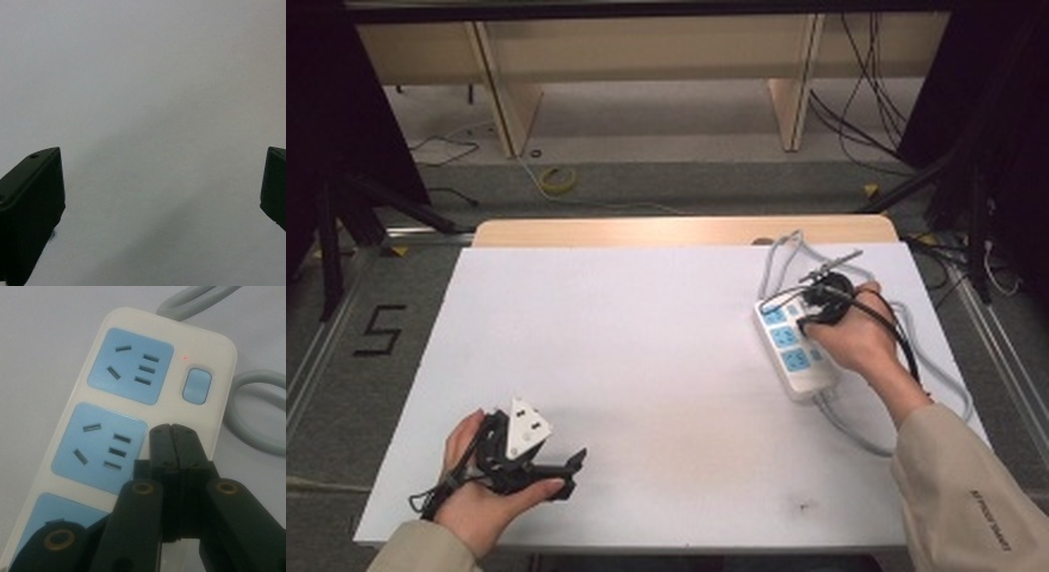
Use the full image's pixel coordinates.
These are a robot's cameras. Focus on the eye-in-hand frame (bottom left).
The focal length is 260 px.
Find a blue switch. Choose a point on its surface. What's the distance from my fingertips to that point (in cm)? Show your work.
Where the fingertips would meet: at (168, 443), depth ≈ 11.2 cm
Blue switch: at (195, 385), depth ≈ 12.3 cm
Ahead = object depth - fingertip depth = 12.3 - 11.2 = 1.1 cm
Right of the fingertips ≈ 1.4 cm
Down from the fingertips ≈ -2.7 cm
Distance = √(ahead² + right² + down²) = √(1.1² + 1.4² + (-2.7)²) = 3.2 cm
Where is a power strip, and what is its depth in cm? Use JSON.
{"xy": [134, 404], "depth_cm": 11.9}
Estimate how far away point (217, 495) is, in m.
0.07
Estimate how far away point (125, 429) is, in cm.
11.6
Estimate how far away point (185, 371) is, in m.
0.12
